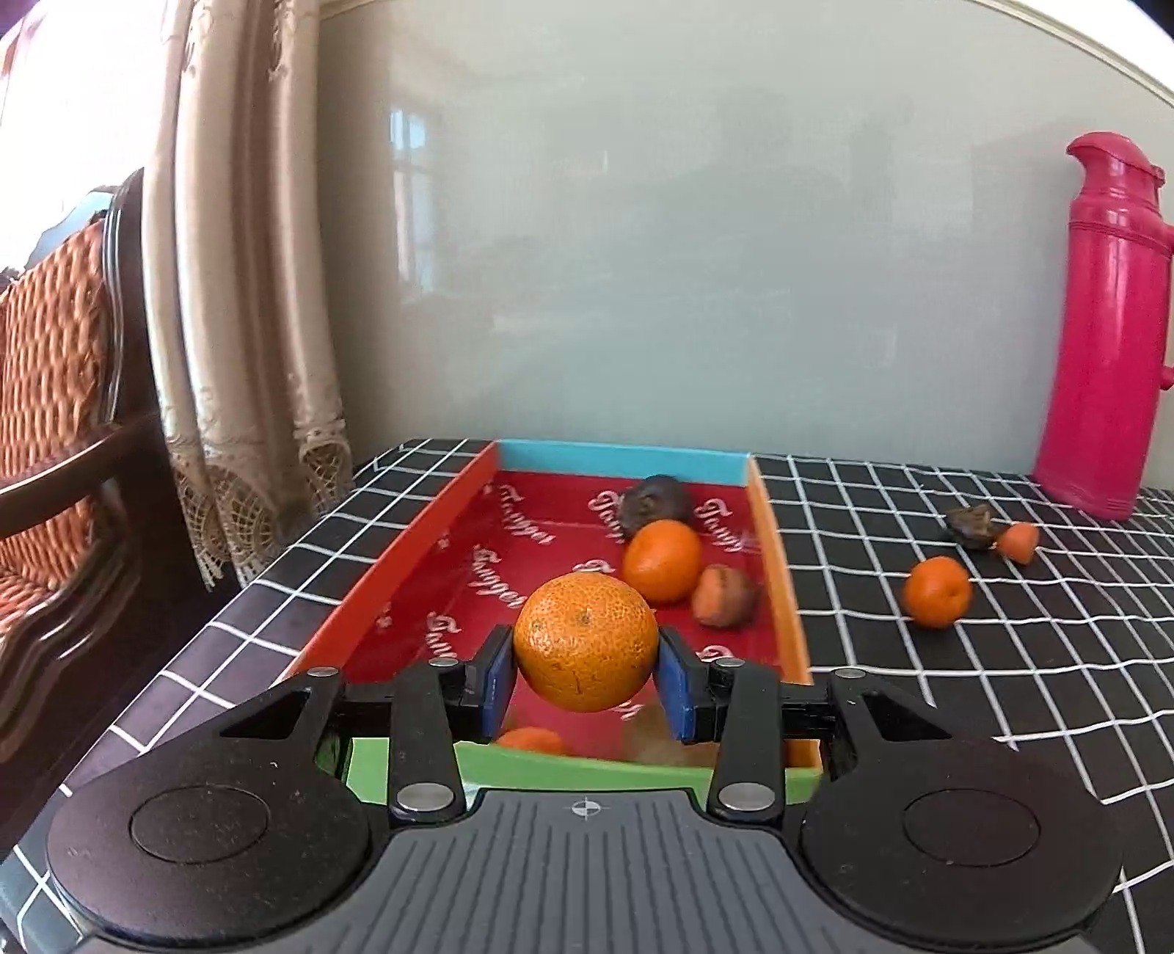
> If a hook dragged the tangerine at (939, 591) horizontally until it reached the nearer side edge of the picture, would it move right or left?
Right.
> Would the right arm have the shorter reach to the tangerine at (939, 591), if arms stood at the photo's left and right edges?
Yes.
> A robot ignoring depth compares the image sizes of the large orange at (585, 634) and the dark fruit at (658, 498). Would it overestimate or underestimate the true size of the dark fruit at (658, 498) relative to the large orange at (585, 634)?
Underestimate.
